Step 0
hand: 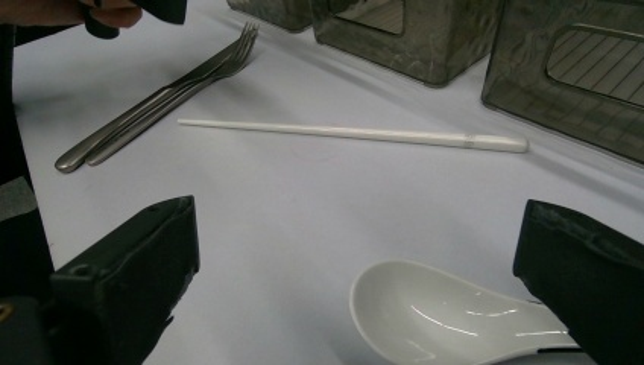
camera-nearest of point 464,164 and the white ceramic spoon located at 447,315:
the white ceramic spoon located at 447,315
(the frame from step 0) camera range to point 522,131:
201 mm
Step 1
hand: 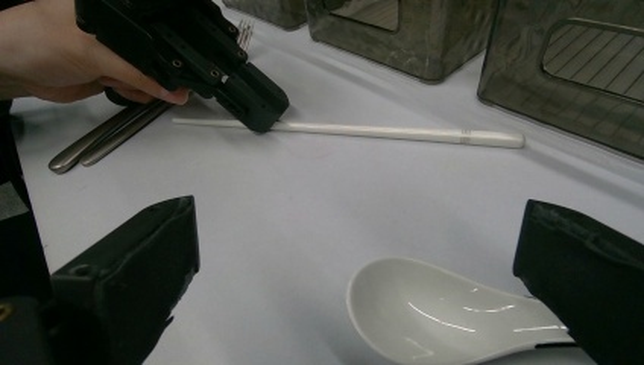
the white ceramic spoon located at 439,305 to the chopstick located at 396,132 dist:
113 mm
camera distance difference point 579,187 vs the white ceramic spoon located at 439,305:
36 mm
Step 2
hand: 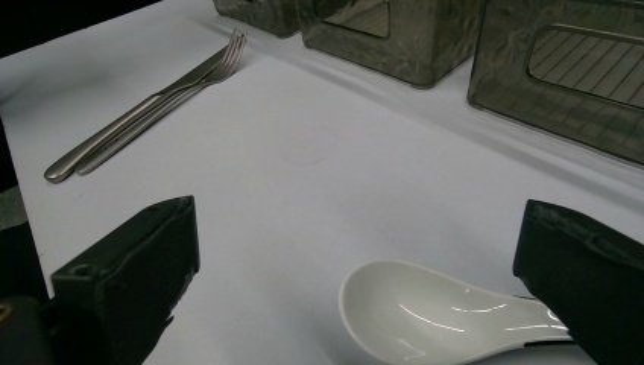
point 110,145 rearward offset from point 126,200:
42 mm
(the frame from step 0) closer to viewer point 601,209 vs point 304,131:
point 601,209
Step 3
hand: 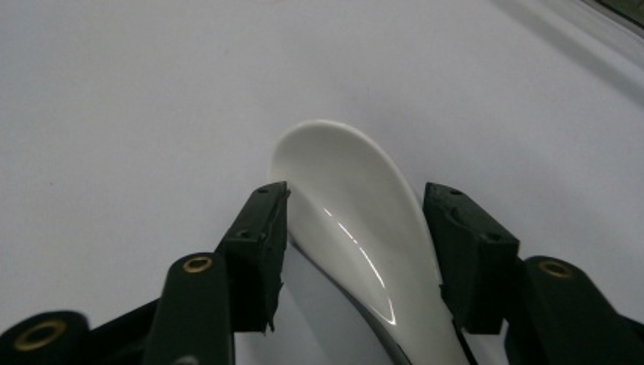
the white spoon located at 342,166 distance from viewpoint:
97 mm
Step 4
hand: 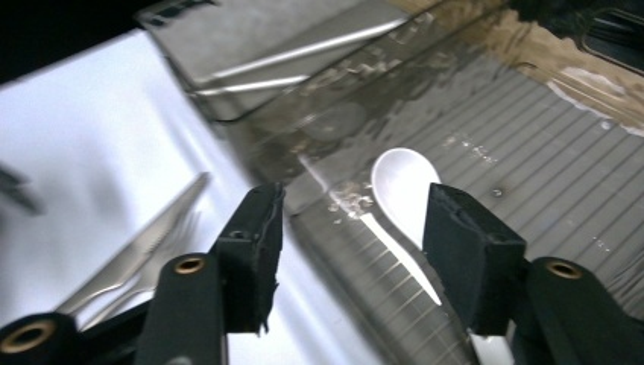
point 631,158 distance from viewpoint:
220 mm
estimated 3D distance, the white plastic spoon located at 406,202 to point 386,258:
37 mm
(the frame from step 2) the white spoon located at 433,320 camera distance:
129 mm
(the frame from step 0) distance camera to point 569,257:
71 mm
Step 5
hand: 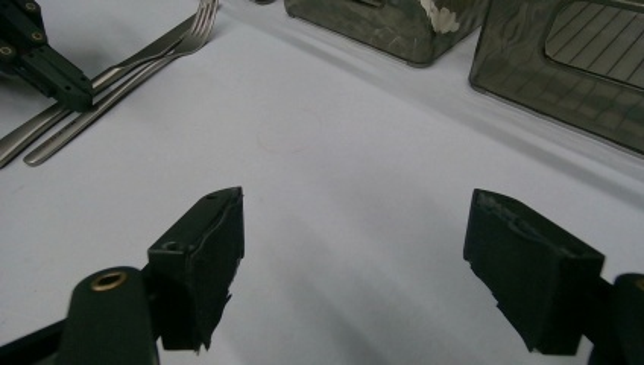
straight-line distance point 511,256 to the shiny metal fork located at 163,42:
305 mm
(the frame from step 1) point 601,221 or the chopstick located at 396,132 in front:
point 601,221
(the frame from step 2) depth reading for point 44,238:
207 mm
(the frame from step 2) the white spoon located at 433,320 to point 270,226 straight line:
96 mm
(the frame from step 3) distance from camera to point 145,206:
117 mm
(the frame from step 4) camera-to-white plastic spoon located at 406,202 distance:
207 mm
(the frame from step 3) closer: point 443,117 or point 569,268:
point 569,268
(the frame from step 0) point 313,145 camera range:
224 mm
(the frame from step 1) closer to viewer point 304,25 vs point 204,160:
point 204,160
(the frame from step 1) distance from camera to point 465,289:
130 mm
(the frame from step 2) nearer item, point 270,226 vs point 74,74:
point 270,226
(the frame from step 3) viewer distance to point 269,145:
124 mm
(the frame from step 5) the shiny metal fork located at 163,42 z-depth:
281 mm
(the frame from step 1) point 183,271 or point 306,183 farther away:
point 306,183
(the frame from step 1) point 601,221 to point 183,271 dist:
178 mm
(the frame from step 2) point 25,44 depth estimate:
486 mm
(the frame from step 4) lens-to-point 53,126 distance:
321 mm
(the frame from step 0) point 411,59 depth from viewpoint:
246 mm
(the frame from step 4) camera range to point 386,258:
204 mm
